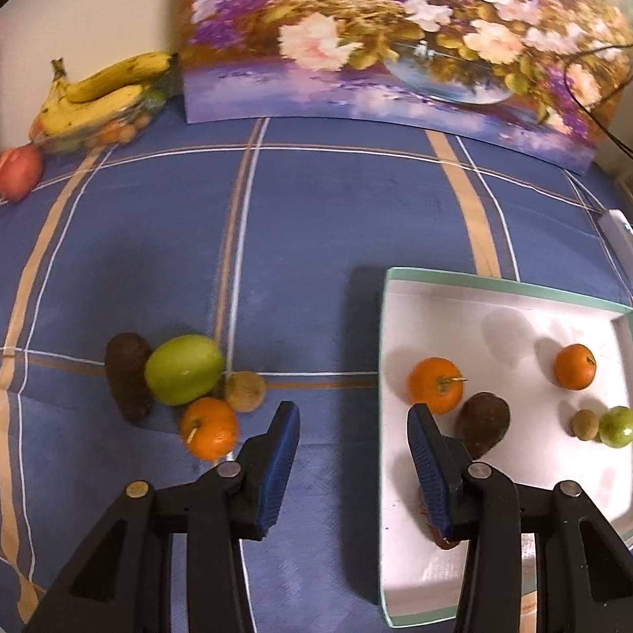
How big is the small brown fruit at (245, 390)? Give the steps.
True size: about 2.4 cm
Edges: (245, 371), (245, 412)
Size in pixels = 412 - 371 = 41 px
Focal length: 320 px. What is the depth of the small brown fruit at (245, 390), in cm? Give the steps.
Distance from the camera = focal length * true size / size in pixels = 320 * 2.4 / 41 = 18.7 cm
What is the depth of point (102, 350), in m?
0.180
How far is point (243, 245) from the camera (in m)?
0.227
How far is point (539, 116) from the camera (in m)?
0.300
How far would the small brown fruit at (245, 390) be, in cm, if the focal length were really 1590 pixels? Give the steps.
Distance from the camera = focal length * true size / size in pixels = 1590 * 2.4 / 41 = 93.1 cm
